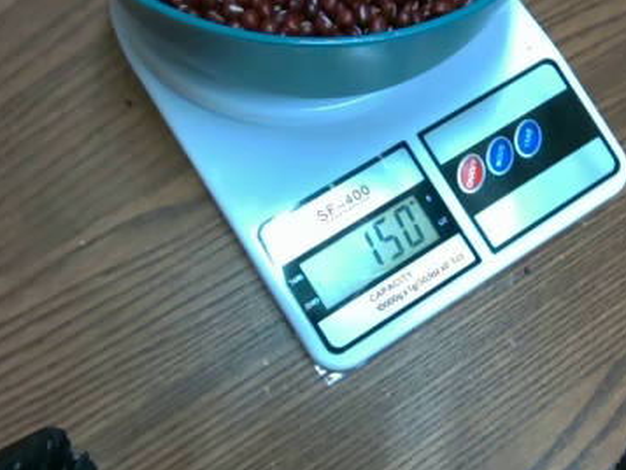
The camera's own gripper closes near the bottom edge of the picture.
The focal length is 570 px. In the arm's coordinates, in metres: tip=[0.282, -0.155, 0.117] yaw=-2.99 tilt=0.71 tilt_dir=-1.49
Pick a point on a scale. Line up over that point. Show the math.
Scale: pixel (234, 153)
Where the gripper would land: (336, 432)
Offset right in the picture ≈ -0.041 m
Offset up in the picture ≈ 0.103 m
Picture right, in the arm's axes = (cos(yaw), sin(yaw)) = (cos(-2.99), sin(-2.99)) = (-0.989, -0.151)
Picture up, in the arm's axes = (-sin(yaw), cos(yaw)) = (0.151, -0.989)
Move = offset right × picture right + offset up × picture up = -0.041 × (-0.989, -0.151) + 0.103 × (0.151, -0.989) = (0.056, -0.096) m
New position = tip + move = (0.282, -0.155) + (0.056, -0.096) = (0.338, -0.251) m
Distance to move = √(0.056² + (-0.096)²) = 0.111 m
Lined up before the move (within 0.02 m)? 0.111 ≥ 0.02, so no
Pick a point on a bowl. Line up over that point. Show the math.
Bowl: pixel (320, 44)
Where the gripper would land: (336, 432)
Offset right in the picture ≈ -0.008 m
Offset up in the picture ≈ 0.095 m
Picture right, in the arm's axes = (cos(yaw), sin(yaw)) = (cos(-2.99), sin(-2.99)) = (-0.989, -0.151)
Picture up, in the arm's axes = (-sin(yaw), cos(yaw)) = (0.151, -0.989)
Move = offset right × picture right + offset up × picture up = -0.008 × (-0.989, -0.151) + 0.095 × (0.151, -0.989) = (0.022, -0.093) m
New position = tip + move = (0.282, -0.155) + (0.022, -0.093) = (0.304, -0.248) m
Distance to move = √(0.022² + (-0.093)²) = 0.096 m
Lined up before the move (within 0.02 m)? 0.096 ≥ 0.02, so no
